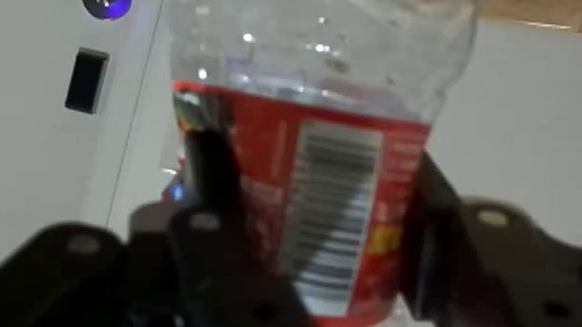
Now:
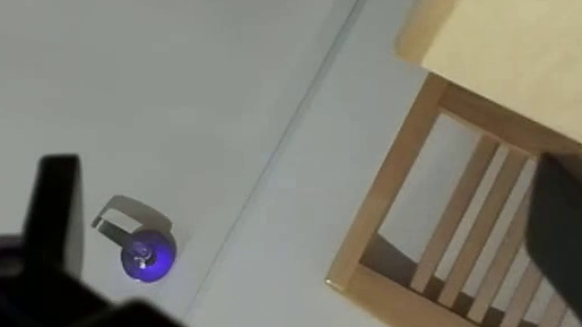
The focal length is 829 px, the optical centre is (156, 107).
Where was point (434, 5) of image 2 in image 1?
out of view
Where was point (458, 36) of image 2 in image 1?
out of view
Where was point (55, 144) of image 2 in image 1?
out of view
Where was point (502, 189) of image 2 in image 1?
out of view
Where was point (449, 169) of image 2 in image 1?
out of view
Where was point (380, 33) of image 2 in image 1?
out of view
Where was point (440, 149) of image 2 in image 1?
out of view
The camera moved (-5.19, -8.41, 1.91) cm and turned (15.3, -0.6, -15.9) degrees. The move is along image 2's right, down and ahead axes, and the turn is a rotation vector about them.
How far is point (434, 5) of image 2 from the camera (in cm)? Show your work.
In image 1: out of view, so can't triangulate
Depth ≈ 56.6 cm
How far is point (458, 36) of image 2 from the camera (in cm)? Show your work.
In image 1: out of view, so can't triangulate
Depth ≈ 58.4 cm
